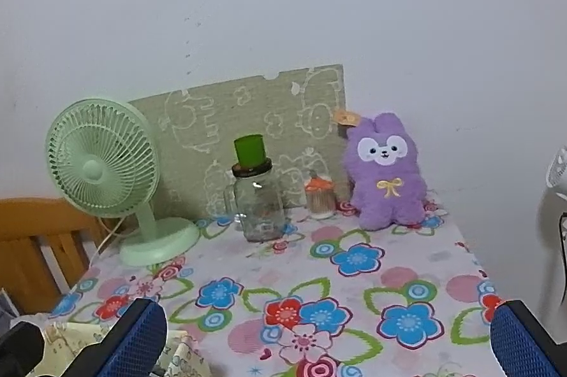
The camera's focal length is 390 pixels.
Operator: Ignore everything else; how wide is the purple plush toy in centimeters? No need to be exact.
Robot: 12
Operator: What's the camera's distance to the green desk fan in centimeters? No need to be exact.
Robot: 54
